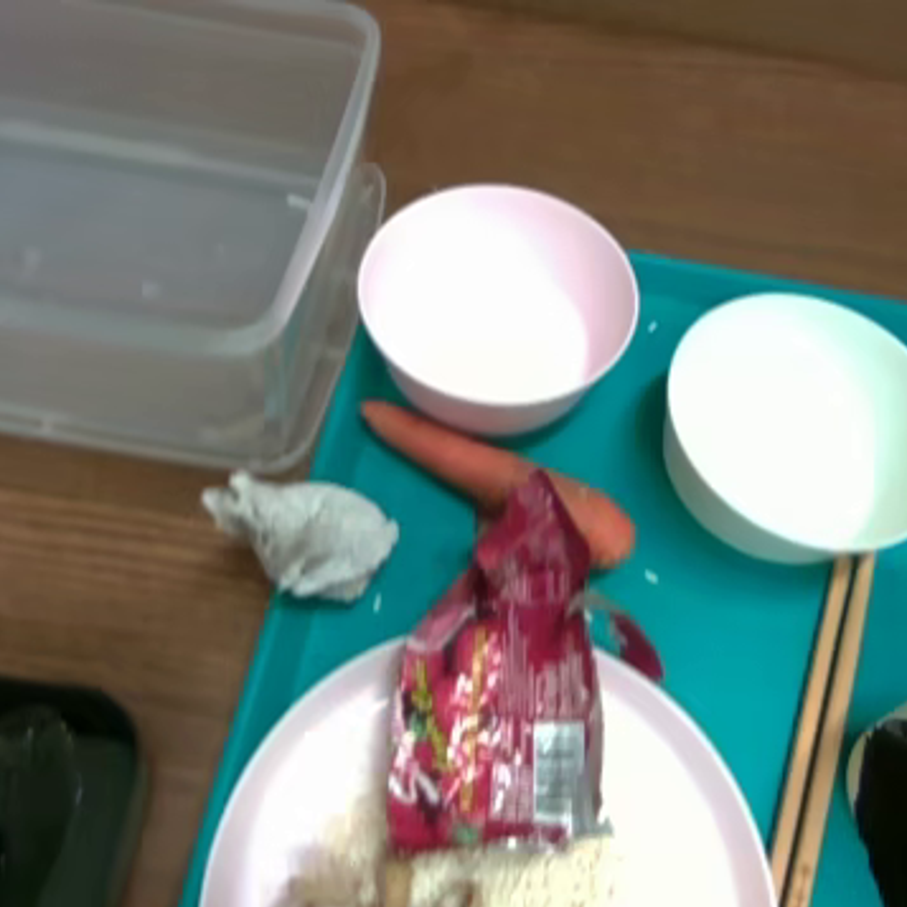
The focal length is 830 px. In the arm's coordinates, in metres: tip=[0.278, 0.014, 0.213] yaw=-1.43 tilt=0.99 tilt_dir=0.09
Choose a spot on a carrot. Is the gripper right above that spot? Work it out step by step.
Carrot: at (476, 468)
Going straight down, the gripper lands at: (409, 875)
Offset right in the image ≈ 0.019 m
Offset up in the image ≈ 0.150 m
Image right, in the arm's axes = (cos(yaw), sin(yaw)) = (cos(-1.43), sin(-1.43)) = (0.140, -0.990)
Image up, in the arm's axes = (-sin(yaw), cos(yaw)) = (0.990, 0.140)
Move = offset right × image right + offset up × image up = 0.019 × (0.140, -0.990) + 0.150 × (0.990, 0.140) = (0.151, 0.002) m
Goal = tip + move = (0.278, 0.014) + (0.151, 0.002) = (0.429, 0.016) m
Distance to move = √(0.151² + 0.002²) = 0.151 m
Lined up (within 0.02 m)? 0.151 ≥ 0.02, so no
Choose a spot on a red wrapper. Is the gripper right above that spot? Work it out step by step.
Red wrapper: at (499, 702)
Going straight down, the gripper lands at: (409, 875)
Offset right in the image ≈ 0.027 m
Offset up in the image ≈ 0.052 m
Image right, in the arm's axes = (cos(yaw), sin(yaw)) = (cos(-1.43), sin(-1.43)) = (0.140, -0.990)
Image up, in the arm's axes = (-sin(yaw), cos(yaw)) = (0.990, 0.140)
Move = offset right × image right + offset up × image up = 0.027 × (0.140, -0.990) + 0.052 × (0.990, 0.140) = (0.055, -0.019) m
Goal = tip + move = (0.278, 0.014) + (0.055, -0.019) = (0.333, -0.005) m
Distance to move = √(0.055² + (-0.019)²) = 0.058 m
Lined up (within 0.02 m)? 0.058 ≥ 0.02, so no
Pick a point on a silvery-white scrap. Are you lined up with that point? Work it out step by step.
Silvery-white scrap: at (323, 534)
Going straight down, the gripper lands at: (409, 875)
Offset right in the image ≈ -0.037 m
Offset up in the image ≈ 0.107 m
Image right, in the arm's axes = (cos(yaw), sin(yaw)) = (cos(-1.43), sin(-1.43)) = (0.140, -0.990)
Image up, in the arm's axes = (-sin(yaw), cos(yaw)) = (0.990, 0.140)
Move = offset right × image right + offset up × image up = -0.037 × (0.140, -0.990) + 0.107 × (0.990, 0.140) = (0.101, 0.052) m
Goal = tip + move = (0.278, 0.014) + (0.101, 0.052) = (0.379, 0.066) m
Distance to move = √(0.101² + 0.052²) = 0.114 m
Lined up (within 0.02 m)? 0.114 ≥ 0.02, so no
